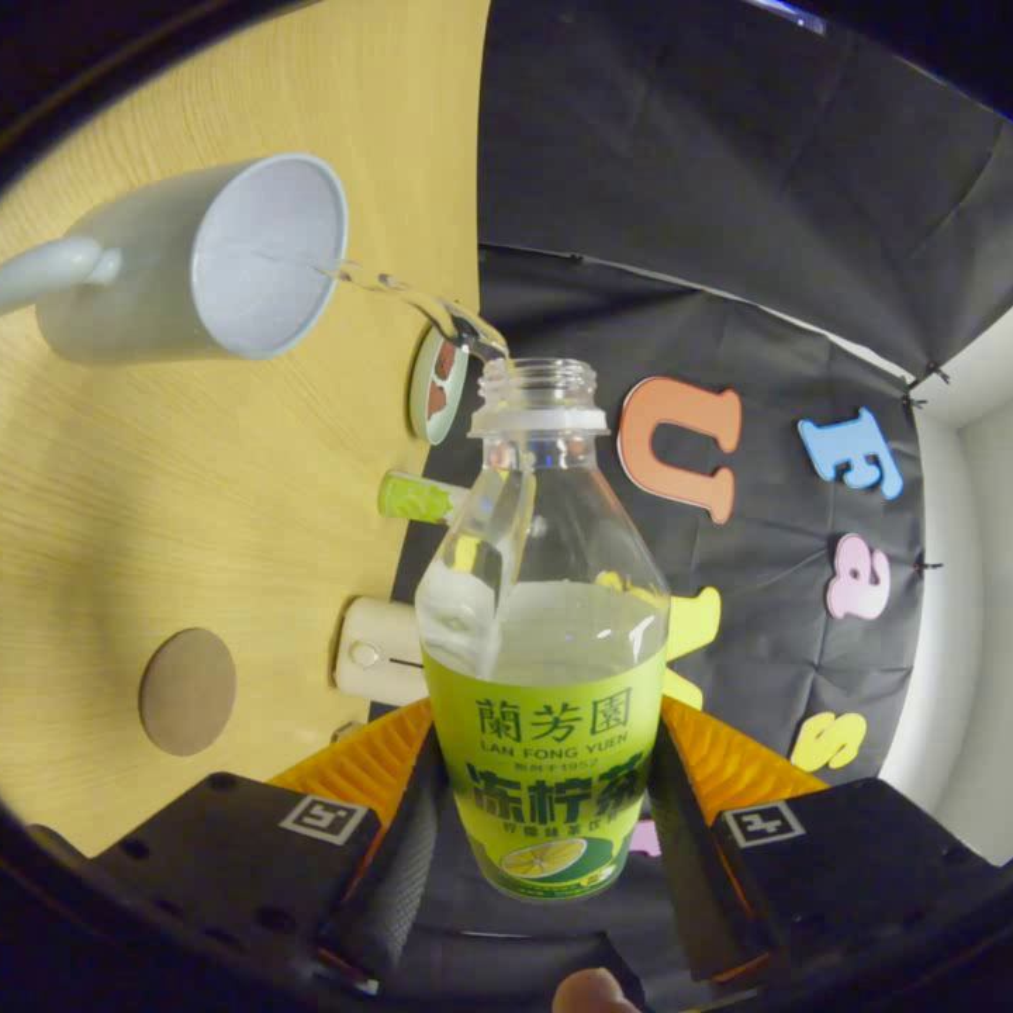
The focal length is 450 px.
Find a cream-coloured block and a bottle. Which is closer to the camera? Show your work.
Cream-coloured block: at (374, 652), depth ≈ 40.9 cm
Bottle: at (543, 633), depth ≈ 8.8 cm
Compare the depths: 8.8 < 40.9
Closer to the camera: bottle
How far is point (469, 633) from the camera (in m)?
0.09
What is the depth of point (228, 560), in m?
0.24
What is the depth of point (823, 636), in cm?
81.5
